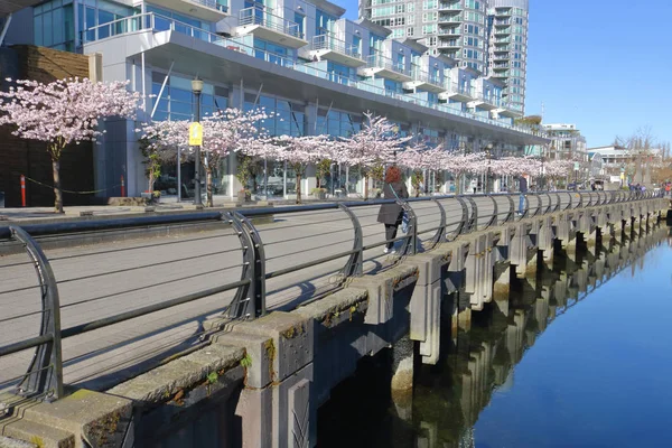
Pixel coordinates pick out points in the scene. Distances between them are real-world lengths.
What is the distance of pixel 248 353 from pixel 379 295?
2784 millimetres

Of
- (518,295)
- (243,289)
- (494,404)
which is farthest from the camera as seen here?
(518,295)

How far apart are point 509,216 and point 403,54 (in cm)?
4807

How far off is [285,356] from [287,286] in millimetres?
2705

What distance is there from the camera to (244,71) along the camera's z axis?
3128 centimetres

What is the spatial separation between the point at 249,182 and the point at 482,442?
2888 centimetres

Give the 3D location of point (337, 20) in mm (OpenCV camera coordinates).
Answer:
(150, -18118, 49438)

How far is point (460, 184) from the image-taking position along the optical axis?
66125 mm

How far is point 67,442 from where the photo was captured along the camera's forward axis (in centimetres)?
286

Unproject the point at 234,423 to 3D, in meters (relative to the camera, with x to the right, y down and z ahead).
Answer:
(-0.86, 1.70, 4.73)

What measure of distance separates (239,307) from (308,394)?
3.42 ft

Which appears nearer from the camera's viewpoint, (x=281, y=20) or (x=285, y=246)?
(x=285, y=246)

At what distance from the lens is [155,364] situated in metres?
4.03

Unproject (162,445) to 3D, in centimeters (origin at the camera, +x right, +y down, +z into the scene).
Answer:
(-124, 159, 397)

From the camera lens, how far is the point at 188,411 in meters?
4.04

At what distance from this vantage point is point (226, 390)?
4.34m

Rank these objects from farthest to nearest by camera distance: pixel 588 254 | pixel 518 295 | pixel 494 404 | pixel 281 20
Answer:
pixel 281 20 > pixel 588 254 > pixel 518 295 > pixel 494 404

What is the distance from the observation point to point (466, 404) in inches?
381

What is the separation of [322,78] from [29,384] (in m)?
34.2

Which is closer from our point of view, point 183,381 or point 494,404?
point 183,381

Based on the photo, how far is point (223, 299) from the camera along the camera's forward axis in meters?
6.71

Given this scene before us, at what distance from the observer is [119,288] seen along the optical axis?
25.7 ft

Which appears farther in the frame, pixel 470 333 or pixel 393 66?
pixel 393 66
